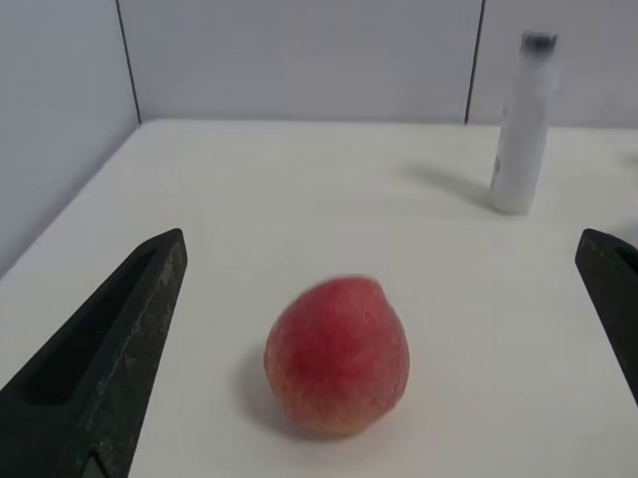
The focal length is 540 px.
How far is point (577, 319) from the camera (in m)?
0.353
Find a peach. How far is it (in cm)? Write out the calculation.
Pixel: (335, 355)
Endpoints: (302, 294), (373, 422)
Size in the image = √((373 - 302)² + (422 - 294)²) = 146 px
Real size ≈ 7.0 cm
Depth = focal length × real size / size in the image = 540 × 7.0 / 146 = 25.9 cm
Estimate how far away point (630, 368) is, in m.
0.101
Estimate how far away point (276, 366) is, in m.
0.256
